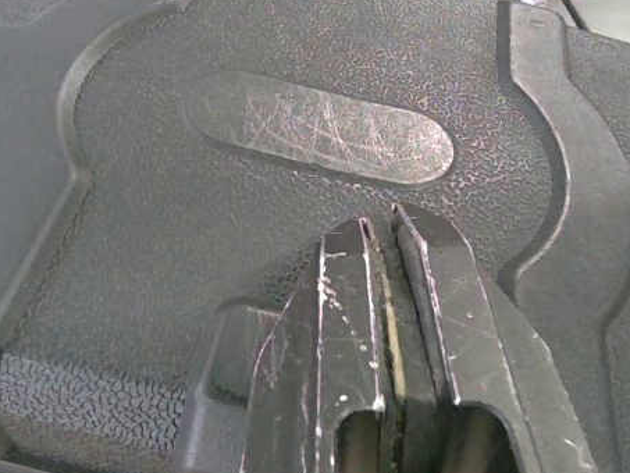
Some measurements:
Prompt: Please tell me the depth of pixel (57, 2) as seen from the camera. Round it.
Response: 13cm

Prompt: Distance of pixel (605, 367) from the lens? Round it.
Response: 10cm

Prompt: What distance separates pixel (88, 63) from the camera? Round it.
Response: 12cm

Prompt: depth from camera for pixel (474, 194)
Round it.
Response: 11cm

